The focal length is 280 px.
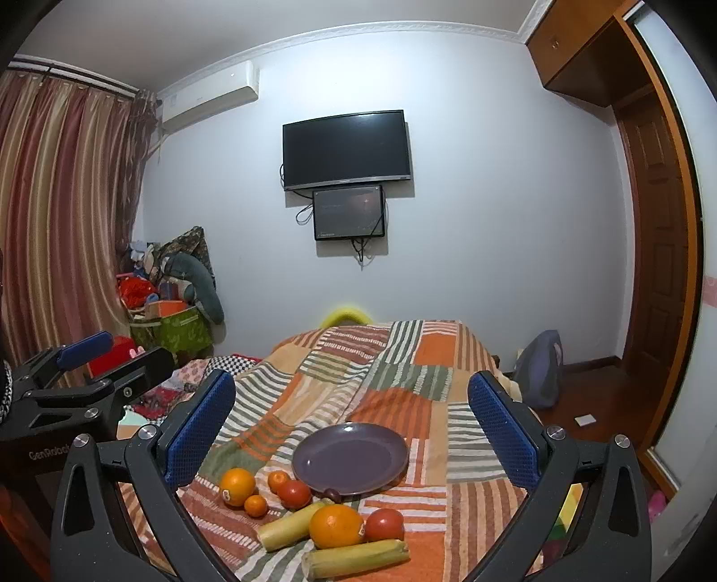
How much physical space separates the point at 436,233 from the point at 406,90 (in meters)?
0.928

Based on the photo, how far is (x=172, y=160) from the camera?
1639 millimetres

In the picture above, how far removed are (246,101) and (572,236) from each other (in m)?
2.357

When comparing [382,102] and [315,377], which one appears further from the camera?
[382,102]

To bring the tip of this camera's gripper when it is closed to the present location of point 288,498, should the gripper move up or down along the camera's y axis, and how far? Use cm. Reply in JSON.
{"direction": "down", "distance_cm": 23.7}

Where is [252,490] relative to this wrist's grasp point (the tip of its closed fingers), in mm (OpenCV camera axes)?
(-142, 242, 180)

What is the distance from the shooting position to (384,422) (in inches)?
20.12

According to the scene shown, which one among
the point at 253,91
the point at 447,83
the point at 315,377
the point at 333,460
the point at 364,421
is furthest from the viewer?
the point at 253,91

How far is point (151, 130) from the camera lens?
1572 millimetres

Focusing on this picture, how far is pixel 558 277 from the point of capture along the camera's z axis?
54.85 inches

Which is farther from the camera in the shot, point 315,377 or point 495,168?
point 495,168

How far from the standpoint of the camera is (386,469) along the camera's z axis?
1.228 ft

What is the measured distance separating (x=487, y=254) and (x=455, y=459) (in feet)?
4.394

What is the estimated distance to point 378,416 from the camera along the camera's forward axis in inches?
21.18

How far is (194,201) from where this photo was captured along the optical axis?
1.669m

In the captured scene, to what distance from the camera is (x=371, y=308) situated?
1627mm

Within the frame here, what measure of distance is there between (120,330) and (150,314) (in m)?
0.311

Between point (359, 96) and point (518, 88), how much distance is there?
1.080 m

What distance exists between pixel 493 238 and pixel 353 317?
945 millimetres

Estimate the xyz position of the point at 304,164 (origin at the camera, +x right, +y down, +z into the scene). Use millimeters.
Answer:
(-260, -754, 1445)

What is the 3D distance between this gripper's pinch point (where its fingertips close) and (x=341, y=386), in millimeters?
578

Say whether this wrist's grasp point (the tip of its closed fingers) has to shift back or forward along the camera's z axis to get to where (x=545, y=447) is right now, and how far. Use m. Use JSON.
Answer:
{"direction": "back", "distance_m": 0.069}

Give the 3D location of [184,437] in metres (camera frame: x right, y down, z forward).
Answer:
(-0.054, 0.046, 0.070)

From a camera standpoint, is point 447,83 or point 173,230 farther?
point 173,230

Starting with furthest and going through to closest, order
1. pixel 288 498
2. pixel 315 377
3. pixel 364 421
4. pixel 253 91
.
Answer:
pixel 253 91 > pixel 315 377 > pixel 364 421 > pixel 288 498

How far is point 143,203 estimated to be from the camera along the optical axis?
174.7 centimetres

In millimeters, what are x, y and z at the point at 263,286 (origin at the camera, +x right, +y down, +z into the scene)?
(-555, -64, 1707)
